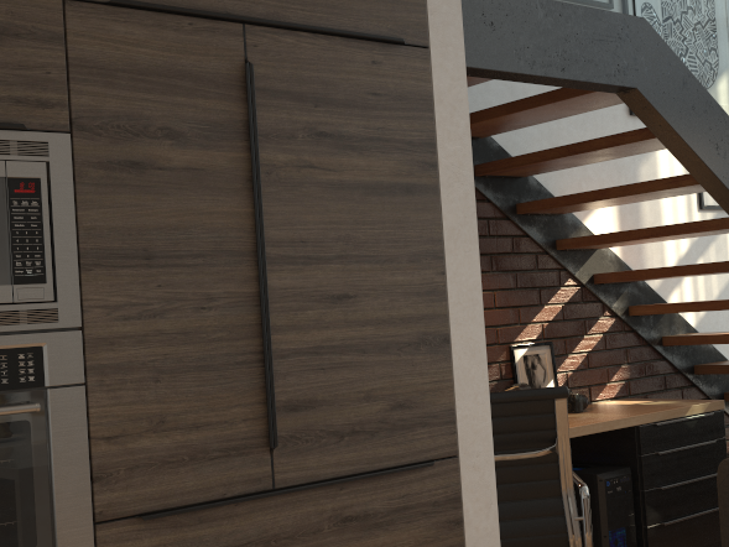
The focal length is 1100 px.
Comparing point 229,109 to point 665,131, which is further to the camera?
point 665,131

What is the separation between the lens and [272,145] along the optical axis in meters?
2.76

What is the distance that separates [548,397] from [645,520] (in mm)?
1546

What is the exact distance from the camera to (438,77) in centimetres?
311

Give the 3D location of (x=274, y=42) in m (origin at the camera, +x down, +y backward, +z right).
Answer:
(-0.58, -2.79, -0.23)

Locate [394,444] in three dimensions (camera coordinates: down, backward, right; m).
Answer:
(0.46, -2.92, 0.08)

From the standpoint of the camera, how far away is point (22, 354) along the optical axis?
7.77 ft

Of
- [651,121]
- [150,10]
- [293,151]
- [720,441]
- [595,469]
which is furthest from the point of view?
[720,441]

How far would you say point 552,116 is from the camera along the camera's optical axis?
15.0 feet

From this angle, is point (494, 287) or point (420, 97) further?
point (494, 287)

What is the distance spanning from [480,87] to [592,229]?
97 centimetres

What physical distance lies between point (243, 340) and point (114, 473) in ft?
1.42

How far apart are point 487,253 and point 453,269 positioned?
6.44 ft

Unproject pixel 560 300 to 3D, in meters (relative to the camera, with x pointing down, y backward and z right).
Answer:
(0.13, -5.28, 0.95)

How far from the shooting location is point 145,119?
2.57 m

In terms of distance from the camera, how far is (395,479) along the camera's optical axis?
2913 mm

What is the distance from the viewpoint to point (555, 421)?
347cm

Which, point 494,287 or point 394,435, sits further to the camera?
point 494,287

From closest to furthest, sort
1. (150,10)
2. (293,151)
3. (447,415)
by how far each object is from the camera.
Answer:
(150,10) → (293,151) → (447,415)

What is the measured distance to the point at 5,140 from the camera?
238 cm

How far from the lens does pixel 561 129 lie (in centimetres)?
537

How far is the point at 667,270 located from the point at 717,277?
1153mm

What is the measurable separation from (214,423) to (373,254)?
631 millimetres
